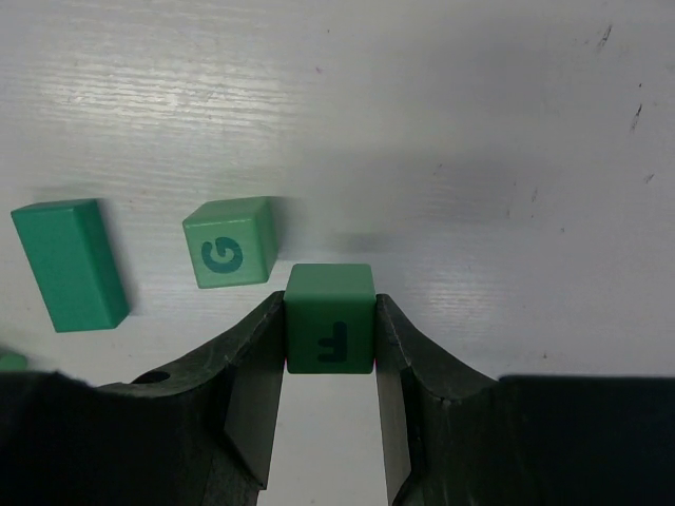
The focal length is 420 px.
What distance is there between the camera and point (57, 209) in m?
0.173

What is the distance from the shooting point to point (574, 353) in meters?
0.219

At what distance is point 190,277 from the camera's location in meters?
0.199

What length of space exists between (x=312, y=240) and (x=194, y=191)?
0.057 meters

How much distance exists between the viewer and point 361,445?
23.7 centimetres

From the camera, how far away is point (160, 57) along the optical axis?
0.542 ft

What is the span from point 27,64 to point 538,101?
0.210m

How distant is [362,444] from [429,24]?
8.51 inches

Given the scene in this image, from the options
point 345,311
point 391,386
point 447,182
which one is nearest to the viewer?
point 391,386

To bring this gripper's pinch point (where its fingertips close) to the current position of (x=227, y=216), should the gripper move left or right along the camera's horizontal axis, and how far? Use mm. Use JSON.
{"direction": "left", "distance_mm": 41}

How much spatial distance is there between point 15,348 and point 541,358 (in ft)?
0.901

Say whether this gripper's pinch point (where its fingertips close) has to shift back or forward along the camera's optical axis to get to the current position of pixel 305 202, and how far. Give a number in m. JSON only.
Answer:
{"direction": "forward", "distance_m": 0.038}

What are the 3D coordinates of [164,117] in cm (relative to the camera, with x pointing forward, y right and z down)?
(17.3, -7.7, -5.6)

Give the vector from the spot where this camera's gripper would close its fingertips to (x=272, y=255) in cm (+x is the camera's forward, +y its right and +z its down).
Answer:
(3.1, -2.6, -1.7)

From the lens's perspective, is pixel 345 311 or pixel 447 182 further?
pixel 447 182

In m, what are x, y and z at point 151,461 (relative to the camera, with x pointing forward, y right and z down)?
(0.054, -0.026, 0.028)

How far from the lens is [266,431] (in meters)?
0.111

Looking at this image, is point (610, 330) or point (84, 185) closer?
point (84, 185)

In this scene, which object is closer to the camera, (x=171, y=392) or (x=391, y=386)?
(x=171, y=392)

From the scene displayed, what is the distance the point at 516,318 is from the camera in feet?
0.691

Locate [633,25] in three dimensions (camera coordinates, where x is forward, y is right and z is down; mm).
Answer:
(165, 115, -90)

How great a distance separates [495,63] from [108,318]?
20.4 cm

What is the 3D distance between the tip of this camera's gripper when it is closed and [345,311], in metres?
0.019

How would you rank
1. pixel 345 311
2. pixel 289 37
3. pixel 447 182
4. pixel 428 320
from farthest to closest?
pixel 428 320
pixel 447 182
pixel 289 37
pixel 345 311

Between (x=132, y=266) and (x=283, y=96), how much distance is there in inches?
4.22

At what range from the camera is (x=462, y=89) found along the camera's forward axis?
0.564 feet

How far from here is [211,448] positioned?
0.067 metres
